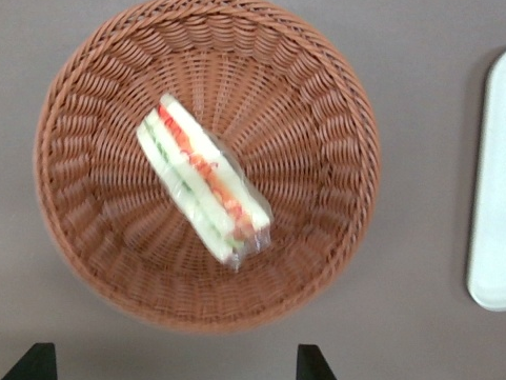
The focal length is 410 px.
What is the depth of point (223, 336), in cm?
45.9
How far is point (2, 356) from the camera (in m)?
0.468
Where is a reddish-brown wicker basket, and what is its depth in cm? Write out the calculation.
Location: (257, 76)
Endpoints: (35, 161), (378, 161)
Size in pixels = 378 - 35 = 343 px
Physical size ≈ 29.0 cm
Depth = focal length * physical size / size in pixels = 410 * 29.0 / 343 = 34.7 cm
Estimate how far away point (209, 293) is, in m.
0.418
